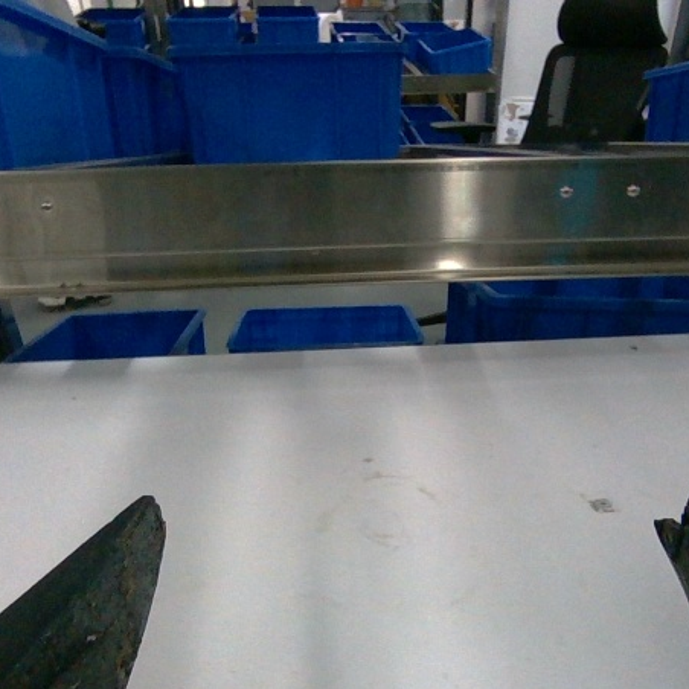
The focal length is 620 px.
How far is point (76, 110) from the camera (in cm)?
74.3
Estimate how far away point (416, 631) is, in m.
0.32
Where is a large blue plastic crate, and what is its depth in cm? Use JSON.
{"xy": [549, 311], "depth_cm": 88.6}
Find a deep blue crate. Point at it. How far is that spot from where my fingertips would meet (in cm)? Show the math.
Where the fingertips would meet: at (425, 522), depth: about 10.0 cm
Deep blue crate: at (130, 343), depth: about 148.0 cm
Forward = object depth - fingertip depth = 148.0 - 10.0 = 138.0 cm
Right of the fingertips: about -58.7 cm
Down from the fingertips: about -11.7 cm
Straight-line distance = sqrt(forward^2 + right^2 + down^2) = sqrt(138.0^2 + (-58.7)^2 + (-11.7)^2) = 150.4 cm
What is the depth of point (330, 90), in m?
0.92
